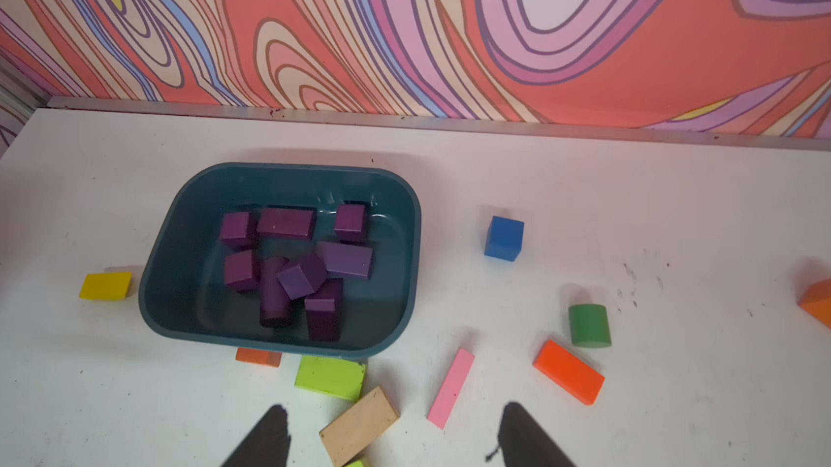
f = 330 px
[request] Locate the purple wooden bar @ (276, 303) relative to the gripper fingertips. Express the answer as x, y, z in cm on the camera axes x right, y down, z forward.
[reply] [-11.2, 1.1, 22.1]
